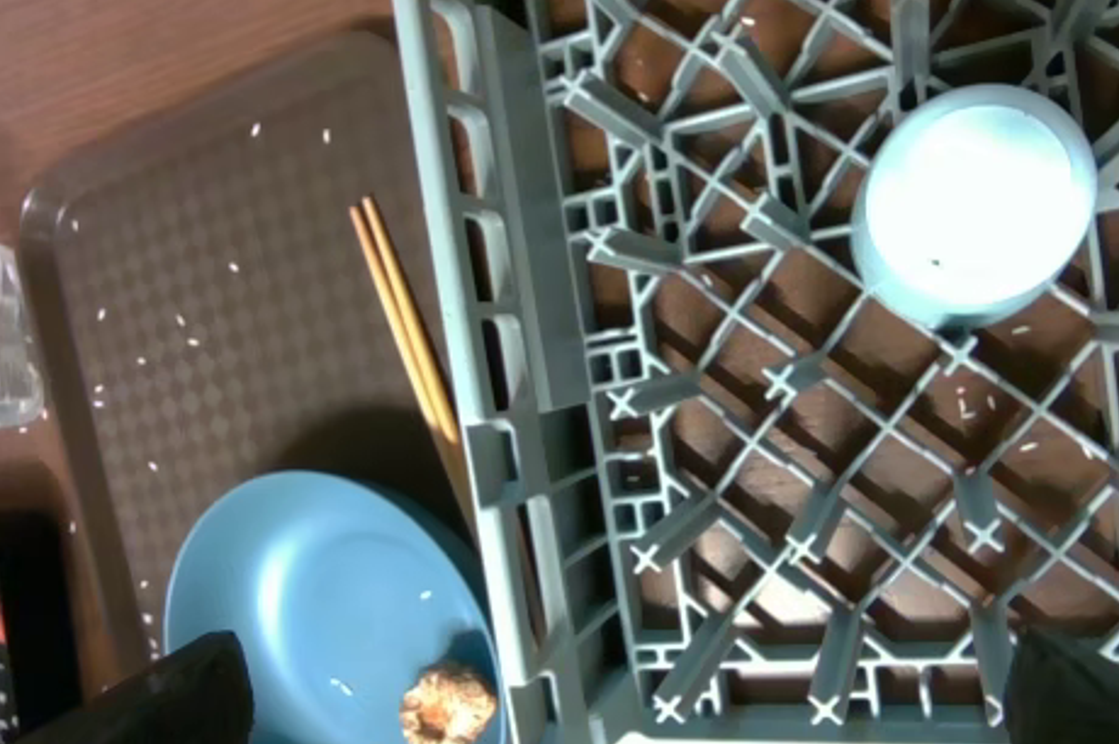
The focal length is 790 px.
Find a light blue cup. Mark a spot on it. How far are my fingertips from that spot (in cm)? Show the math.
Where the fingertips would meet: at (633, 696), depth ≈ 9.5 cm
Light blue cup: at (974, 212), depth ≈ 20.6 cm
Ahead = object depth − fingertip depth = 20.6 − 9.5 = 11.1 cm
Right of the fingertips ≈ 8.9 cm
Down from the fingertips ≈ -8.6 cm
Distance = √(ahead² + right² + down²) = √(11.1² + 8.9² + (-8.6)²) = 16.6 cm
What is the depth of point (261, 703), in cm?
43.2
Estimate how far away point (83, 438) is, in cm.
47.9
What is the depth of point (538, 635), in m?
0.310
